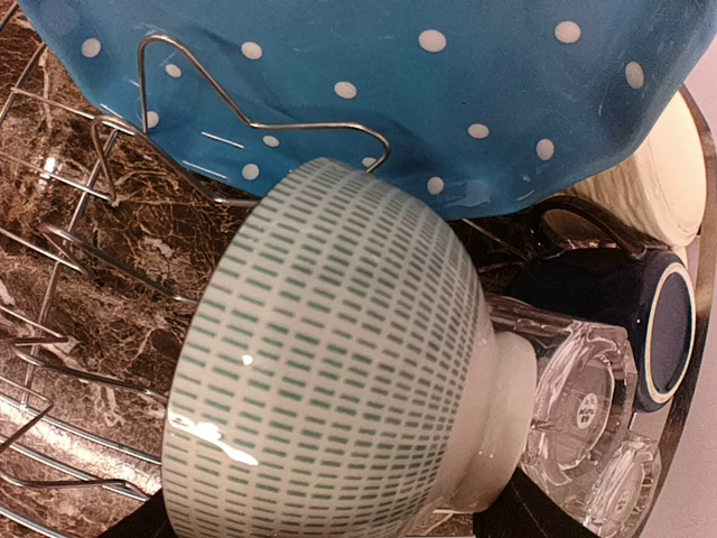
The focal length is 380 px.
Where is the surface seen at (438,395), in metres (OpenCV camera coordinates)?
(0.016, 0.022, 0.065)

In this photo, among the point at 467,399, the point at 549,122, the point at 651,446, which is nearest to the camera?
the point at 467,399

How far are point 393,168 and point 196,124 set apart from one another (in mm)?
82

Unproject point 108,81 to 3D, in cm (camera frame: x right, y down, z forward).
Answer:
(-9.4, -7.4, 11.8)

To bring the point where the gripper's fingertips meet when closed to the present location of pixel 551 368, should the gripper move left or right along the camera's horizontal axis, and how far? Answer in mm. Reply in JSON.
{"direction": "right", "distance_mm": 61}

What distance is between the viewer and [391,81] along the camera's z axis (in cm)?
10.7

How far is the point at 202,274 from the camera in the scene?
17.3 centimetres

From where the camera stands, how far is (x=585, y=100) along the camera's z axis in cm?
8.6

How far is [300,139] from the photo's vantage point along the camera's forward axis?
0.144m

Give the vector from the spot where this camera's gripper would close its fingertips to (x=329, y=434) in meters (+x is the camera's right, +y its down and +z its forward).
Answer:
(-0.003, -0.026, -0.038)

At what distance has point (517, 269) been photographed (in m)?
0.238

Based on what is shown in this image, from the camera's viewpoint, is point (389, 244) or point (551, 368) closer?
point (389, 244)

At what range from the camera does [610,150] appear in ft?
0.297

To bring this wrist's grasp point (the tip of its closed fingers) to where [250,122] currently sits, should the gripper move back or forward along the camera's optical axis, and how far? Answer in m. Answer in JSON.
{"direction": "forward", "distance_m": 0.037}

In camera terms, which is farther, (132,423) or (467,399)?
(132,423)

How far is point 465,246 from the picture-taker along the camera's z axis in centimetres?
22.5

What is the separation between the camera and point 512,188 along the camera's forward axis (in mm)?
126

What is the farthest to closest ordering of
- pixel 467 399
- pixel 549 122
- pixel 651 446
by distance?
pixel 651 446 > pixel 549 122 > pixel 467 399

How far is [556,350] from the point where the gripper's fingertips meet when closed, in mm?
70

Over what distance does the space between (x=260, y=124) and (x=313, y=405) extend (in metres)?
0.097

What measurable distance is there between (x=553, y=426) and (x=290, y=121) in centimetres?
13.7

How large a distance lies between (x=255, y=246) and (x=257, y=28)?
7.9 cm

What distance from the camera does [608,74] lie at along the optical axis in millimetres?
75

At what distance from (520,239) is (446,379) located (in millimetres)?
201

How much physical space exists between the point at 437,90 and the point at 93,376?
189mm

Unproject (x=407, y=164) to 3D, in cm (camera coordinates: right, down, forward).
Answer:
(2.3, -4.0, 14.2)

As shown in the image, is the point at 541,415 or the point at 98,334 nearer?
the point at 541,415
